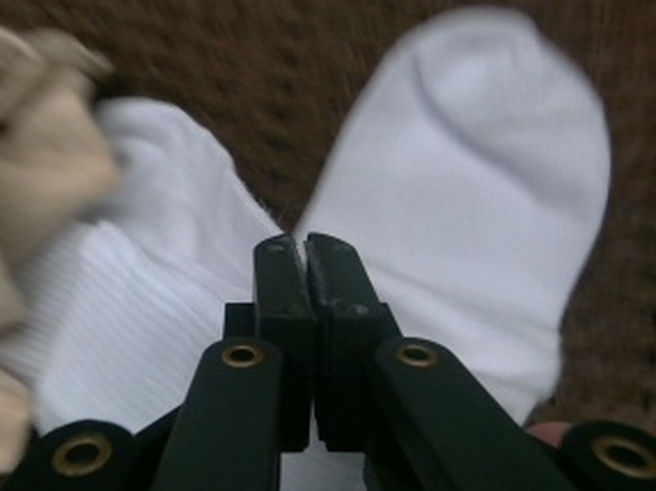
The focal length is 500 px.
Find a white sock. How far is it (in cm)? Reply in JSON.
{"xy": [466, 180], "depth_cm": 16.2}
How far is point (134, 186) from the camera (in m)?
0.168
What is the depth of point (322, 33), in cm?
18.0
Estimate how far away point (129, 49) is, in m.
0.191
